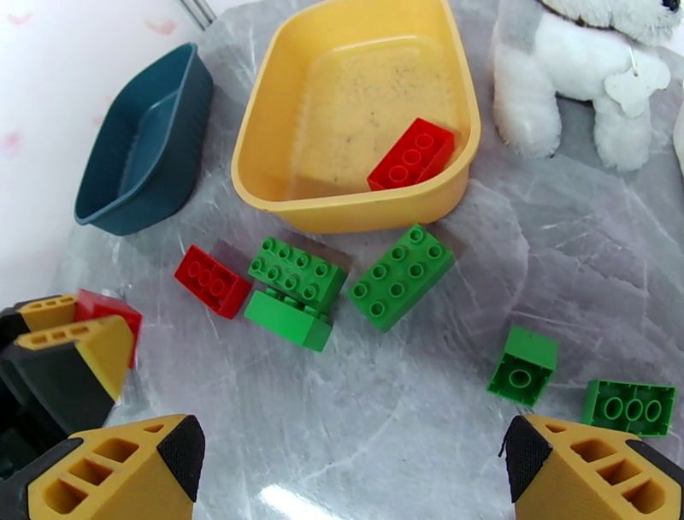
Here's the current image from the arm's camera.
Input: A person stands in front of the camera, facing it. Which of their hands, left or right, is farther from the small tag @ <630, 89>?
A. left B. right
Output: B.
Input: Which way does the small tag @ <630, 89> travel if it's shoved outward, away from the photo's middle, right or left?
A. right B. left
Output: A.
